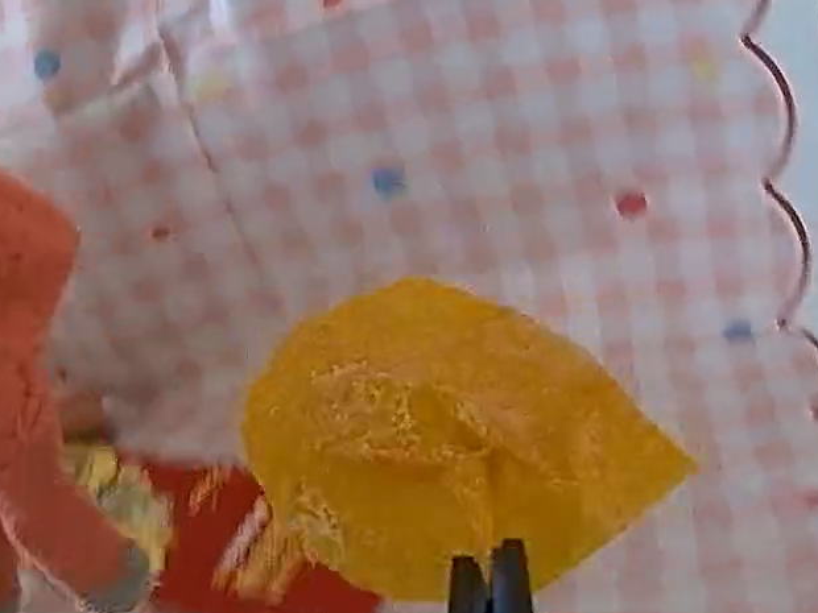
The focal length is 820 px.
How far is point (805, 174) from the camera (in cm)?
35.1
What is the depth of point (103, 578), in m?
0.21
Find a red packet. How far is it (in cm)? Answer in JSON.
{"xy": [265, 563], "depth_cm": 29.7}
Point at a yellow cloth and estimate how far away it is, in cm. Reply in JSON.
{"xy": [437, 417], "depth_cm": 13.0}
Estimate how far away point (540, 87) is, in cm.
35.1
